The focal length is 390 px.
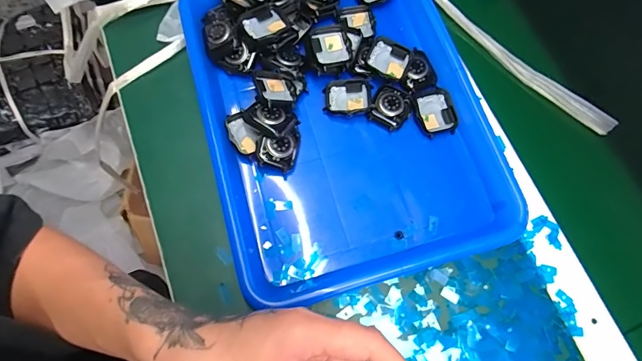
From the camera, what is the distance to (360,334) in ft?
0.680

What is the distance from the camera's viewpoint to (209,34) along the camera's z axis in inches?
14.90

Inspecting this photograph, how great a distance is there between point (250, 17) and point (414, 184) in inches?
8.71

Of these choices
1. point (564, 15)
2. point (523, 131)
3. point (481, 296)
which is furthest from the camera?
point (564, 15)

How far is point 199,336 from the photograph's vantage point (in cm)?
21.9

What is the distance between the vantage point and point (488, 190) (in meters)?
0.348

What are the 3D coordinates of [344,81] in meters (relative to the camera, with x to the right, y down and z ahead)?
(0.023, -0.097, 0.379)

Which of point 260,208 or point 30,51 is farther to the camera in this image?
point 30,51

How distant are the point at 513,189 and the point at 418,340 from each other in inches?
6.17

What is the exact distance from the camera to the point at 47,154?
39.72 inches

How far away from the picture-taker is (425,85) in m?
0.380

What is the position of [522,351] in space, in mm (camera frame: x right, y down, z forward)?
(166, 140, 317)

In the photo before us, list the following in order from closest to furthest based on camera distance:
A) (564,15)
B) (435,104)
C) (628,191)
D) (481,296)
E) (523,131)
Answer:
(481,296) < (435,104) < (628,191) < (523,131) < (564,15)

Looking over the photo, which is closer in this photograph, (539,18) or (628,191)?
(628,191)

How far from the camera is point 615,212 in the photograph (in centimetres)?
47.7

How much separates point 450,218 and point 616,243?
27.6cm

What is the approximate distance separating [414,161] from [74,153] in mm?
983

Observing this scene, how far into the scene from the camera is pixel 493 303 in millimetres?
330

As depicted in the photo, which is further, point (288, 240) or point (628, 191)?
point (628, 191)

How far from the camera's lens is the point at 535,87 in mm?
401

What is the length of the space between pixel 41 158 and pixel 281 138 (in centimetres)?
98.2

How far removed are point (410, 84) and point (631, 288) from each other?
0.348 metres

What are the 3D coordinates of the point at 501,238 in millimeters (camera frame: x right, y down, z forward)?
(150, 48, 320)
